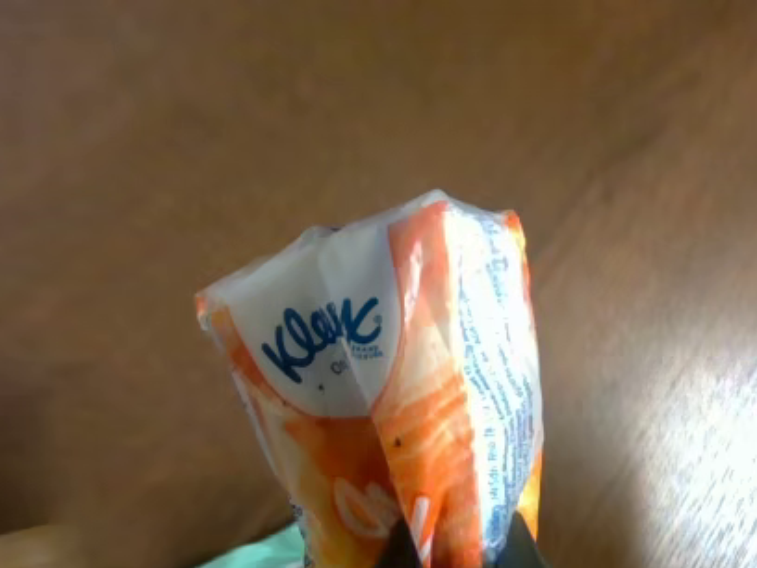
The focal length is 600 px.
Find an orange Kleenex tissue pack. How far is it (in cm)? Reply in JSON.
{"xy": [372, 325], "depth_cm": 7.9}
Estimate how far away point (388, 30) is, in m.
0.292
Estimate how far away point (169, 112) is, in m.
0.255
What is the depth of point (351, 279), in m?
0.080
